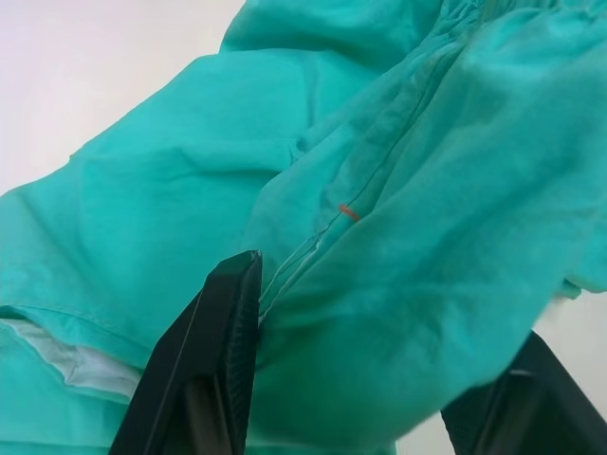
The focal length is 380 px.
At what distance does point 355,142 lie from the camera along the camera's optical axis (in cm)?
11.1

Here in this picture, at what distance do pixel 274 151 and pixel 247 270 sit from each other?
0.062 m

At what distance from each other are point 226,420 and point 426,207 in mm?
51

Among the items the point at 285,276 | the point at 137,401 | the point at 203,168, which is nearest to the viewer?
the point at 137,401

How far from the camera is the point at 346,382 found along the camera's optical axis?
0.066m

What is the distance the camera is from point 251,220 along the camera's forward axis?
114mm

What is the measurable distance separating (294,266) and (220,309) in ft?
0.097

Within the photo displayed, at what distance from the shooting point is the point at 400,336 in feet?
0.203

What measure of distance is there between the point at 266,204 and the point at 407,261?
2.26 inches

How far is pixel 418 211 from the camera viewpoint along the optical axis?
0.064 m

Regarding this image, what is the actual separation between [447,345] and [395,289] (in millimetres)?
12

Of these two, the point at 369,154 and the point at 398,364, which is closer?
the point at 398,364

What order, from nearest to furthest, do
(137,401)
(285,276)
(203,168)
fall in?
1. (137,401)
2. (285,276)
3. (203,168)

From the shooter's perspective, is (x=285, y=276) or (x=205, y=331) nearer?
(x=205, y=331)

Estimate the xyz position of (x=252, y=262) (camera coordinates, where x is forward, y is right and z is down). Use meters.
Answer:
(0.083, -0.011, 0.007)

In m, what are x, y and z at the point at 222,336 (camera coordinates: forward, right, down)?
(0.065, -0.014, 0.019)

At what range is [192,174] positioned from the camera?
135 millimetres

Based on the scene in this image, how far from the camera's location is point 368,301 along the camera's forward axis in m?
0.067

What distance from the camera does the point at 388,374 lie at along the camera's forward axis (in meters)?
0.062

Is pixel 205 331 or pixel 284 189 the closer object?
pixel 205 331

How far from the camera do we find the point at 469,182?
2.46 inches

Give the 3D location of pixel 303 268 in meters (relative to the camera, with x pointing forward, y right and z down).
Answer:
(0.090, 0.000, 0.010)
